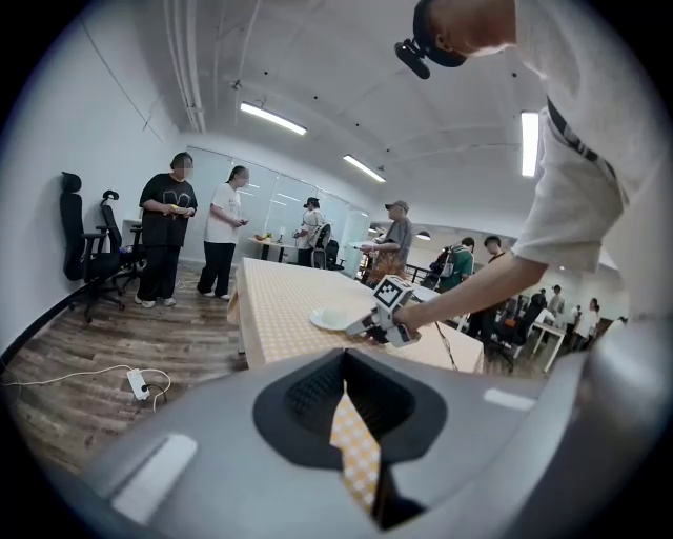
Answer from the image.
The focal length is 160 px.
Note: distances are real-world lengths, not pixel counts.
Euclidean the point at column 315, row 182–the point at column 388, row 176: 2.4 m.
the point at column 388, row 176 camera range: 4.5 m.
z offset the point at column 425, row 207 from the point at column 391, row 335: 3.3 m.
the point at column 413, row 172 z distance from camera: 3.8 m.
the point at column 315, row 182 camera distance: 3.8 m.
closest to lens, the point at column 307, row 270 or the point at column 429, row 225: The point at column 307, row 270.
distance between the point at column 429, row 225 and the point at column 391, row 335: 4.1 m.
